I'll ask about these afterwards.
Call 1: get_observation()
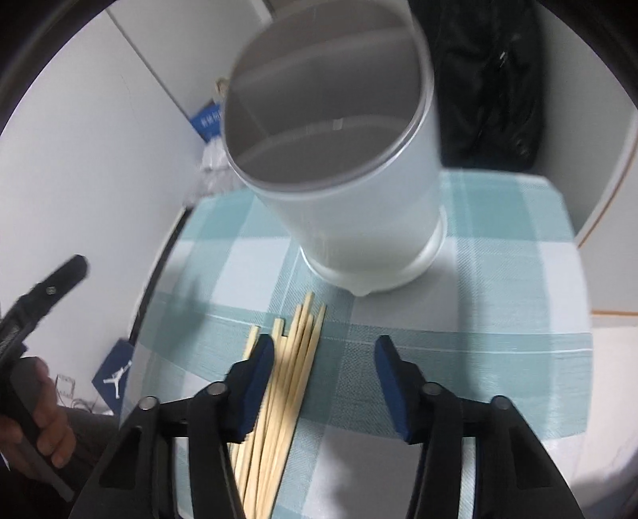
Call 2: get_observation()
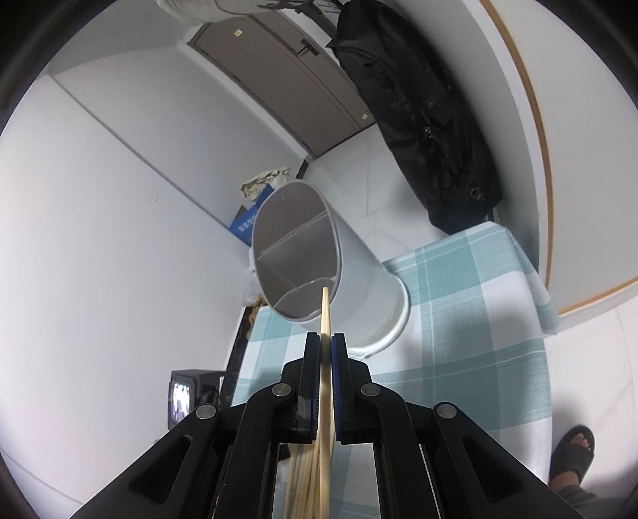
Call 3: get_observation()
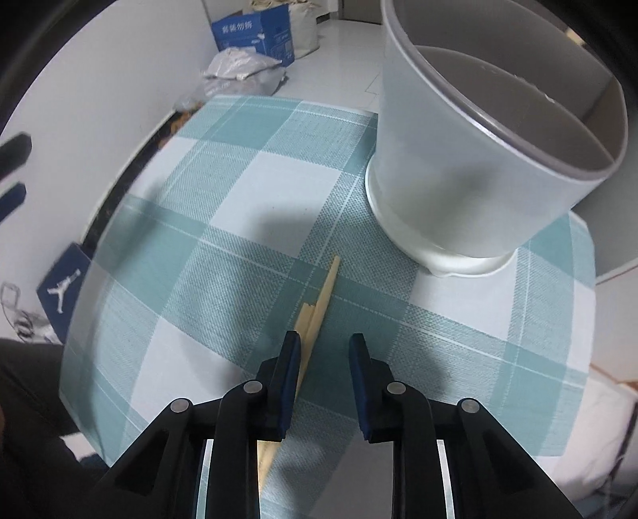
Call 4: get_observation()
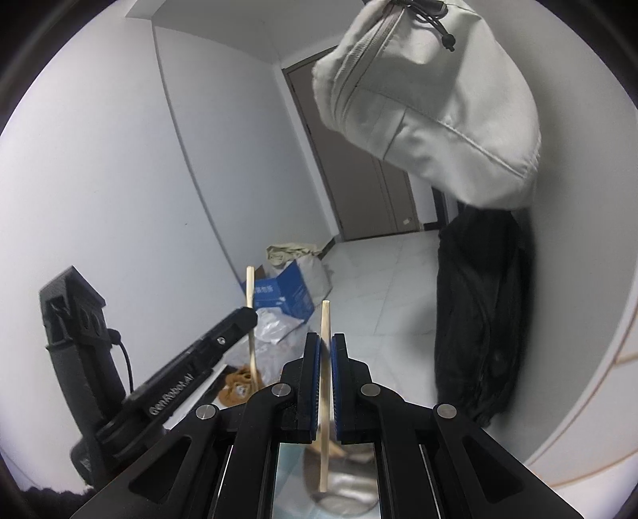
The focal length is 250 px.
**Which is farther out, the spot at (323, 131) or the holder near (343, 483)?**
For the spot at (323, 131) versus the holder near (343, 483), the deeper object is the spot at (323, 131).

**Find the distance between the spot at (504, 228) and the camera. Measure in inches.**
The depth of the spot at (504, 228) is 10.1 inches.

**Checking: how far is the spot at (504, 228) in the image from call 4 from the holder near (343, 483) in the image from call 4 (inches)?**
Measured point to point, the spot at (504, 228) in the image from call 4 and the holder near (343, 483) in the image from call 4 are 15.8 inches apart.

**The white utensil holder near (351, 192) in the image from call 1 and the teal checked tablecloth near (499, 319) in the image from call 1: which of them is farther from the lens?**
Of the white utensil holder near (351, 192) in the image from call 1 and the teal checked tablecloth near (499, 319) in the image from call 1, the one sitting further away is the teal checked tablecloth.

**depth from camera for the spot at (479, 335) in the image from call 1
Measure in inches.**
The estimated depth of the spot at (479, 335) in the image from call 1 from the camera is 5.1 inches.

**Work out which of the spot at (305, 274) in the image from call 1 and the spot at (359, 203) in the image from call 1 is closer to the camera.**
Comparing the spot at (305, 274) in the image from call 1 and the spot at (359, 203) in the image from call 1, the smaller distance from the camera belongs to the spot at (359, 203) in the image from call 1.

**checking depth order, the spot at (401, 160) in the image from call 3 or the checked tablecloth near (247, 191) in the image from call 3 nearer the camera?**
Between the spot at (401, 160) in the image from call 3 and the checked tablecloth near (247, 191) in the image from call 3, the lens is nearest to the spot at (401, 160) in the image from call 3.

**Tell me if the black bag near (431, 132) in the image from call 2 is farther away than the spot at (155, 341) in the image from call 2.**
Nope.

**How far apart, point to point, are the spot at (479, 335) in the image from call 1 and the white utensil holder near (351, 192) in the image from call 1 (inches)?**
The distance from the spot at (479, 335) in the image from call 1 to the white utensil holder near (351, 192) in the image from call 1 is 4.7 inches.

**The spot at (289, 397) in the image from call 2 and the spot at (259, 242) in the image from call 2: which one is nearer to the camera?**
Of the spot at (289, 397) in the image from call 2 and the spot at (259, 242) in the image from call 2, nearest the camera position is the spot at (289, 397) in the image from call 2.

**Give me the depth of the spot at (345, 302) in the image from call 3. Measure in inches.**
The depth at the spot at (345, 302) in the image from call 3 is 5.3 inches.

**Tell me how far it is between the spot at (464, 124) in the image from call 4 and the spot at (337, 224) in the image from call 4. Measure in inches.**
Going straight from the spot at (464, 124) in the image from call 4 to the spot at (337, 224) in the image from call 4 covers 97.5 inches.

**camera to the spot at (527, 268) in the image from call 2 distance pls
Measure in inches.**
The camera is separated from the spot at (527, 268) in the image from call 2 by 8.1 inches.

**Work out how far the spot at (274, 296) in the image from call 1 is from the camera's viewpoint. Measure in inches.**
The spot at (274, 296) in the image from call 1 has a depth from the camera of 7.7 inches.

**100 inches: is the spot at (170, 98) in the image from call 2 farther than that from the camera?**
Nope.

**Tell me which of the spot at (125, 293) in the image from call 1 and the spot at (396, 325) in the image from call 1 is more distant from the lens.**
Between the spot at (125, 293) in the image from call 1 and the spot at (396, 325) in the image from call 1, the more distant from the lens is the spot at (125, 293) in the image from call 1.

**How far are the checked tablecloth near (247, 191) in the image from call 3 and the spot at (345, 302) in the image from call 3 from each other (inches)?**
Straight-line distance, the checked tablecloth near (247, 191) in the image from call 3 to the spot at (345, 302) in the image from call 3: 4.1 inches.

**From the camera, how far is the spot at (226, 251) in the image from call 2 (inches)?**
The z-distance from the camera to the spot at (226, 251) in the image from call 2 is 53.1 inches.

